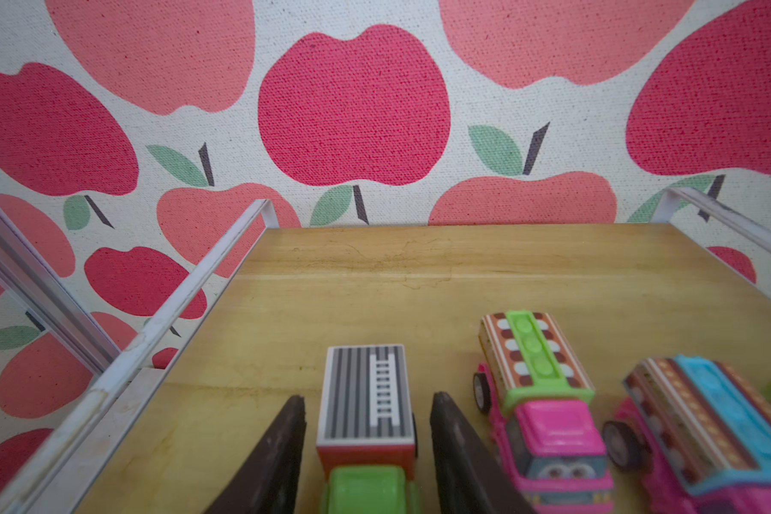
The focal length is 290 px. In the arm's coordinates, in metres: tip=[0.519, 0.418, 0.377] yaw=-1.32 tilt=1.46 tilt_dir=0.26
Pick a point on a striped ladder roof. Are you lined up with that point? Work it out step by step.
Striped ladder roof: at (368, 396)
Spot straight below the gripper: (363, 408)
Error right in the picture ≈ 0.002 m
Error up in the picture ≈ -0.005 m (measured in the arm's xy plane; from this camera angle, the point appears above the landing spot)
Picture right, in the arm's axes = (cos(yaw), sin(yaw)) = (cos(-1.32), sin(-1.32)) = (0.248, -0.969)
Picture up, in the arm's axes = (-sin(yaw), cos(yaw)) = (0.969, 0.248)
Move = error right × picture right + error up × picture up = 0.002 × (0.248, -0.969) + (-0.005) × (0.969, 0.248) = (-0.004, -0.003) m
Goal = tip + move = (0.519, 0.418) + (-0.004, -0.003) = (0.515, 0.415) m
Distance to move = √((-0.004)² + (-0.003)²) = 0.005 m
Lined up (within 0.02 m)? 0.005 < 0.02, so yes
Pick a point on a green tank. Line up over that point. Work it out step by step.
Green tank: at (539, 391)
Spot straight below the gripper: (363, 408)
Error right in the picture ≈ 0.052 m
Error up in the picture ≈ -0.004 m
Picture right, in the arm's axes = (cos(yaw), sin(yaw)) = (cos(-1.32), sin(-1.32)) = (0.248, -0.969)
Picture up, in the arm's axes = (-sin(yaw), cos(yaw)) = (0.969, 0.248)
Move = error right × picture right + error up × picture up = 0.052 × (0.248, -0.969) + (-0.004) × (0.969, 0.248) = (0.009, -0.051) m
Goal = tip + move = (0.519, 0.418) + (0.009, -0.051) = (0.528, 0.367) m
Distance to move = √(0.009² + (-0.051)²) = 0.052 m
Lined up before moving (within 0.02 m)? 0.052 ≥ 0.02, so no
